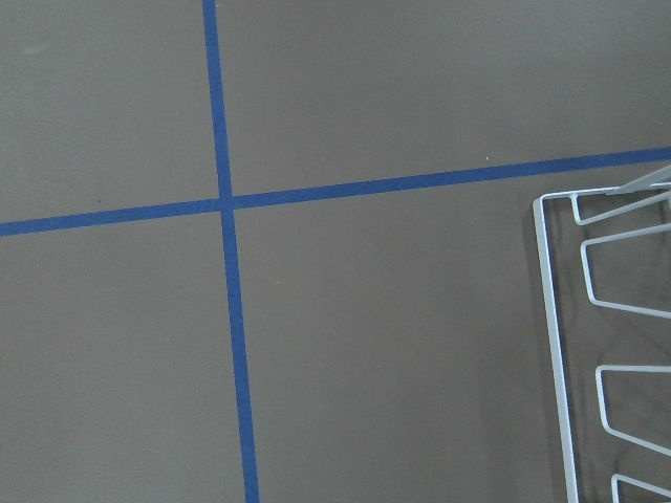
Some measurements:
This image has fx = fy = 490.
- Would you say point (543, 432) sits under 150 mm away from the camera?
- No.
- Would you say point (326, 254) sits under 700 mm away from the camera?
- Yes.
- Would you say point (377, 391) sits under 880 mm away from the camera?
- Yes.
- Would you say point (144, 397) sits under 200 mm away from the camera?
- No.
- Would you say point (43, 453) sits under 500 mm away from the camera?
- Yes.
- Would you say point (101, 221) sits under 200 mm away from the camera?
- No.
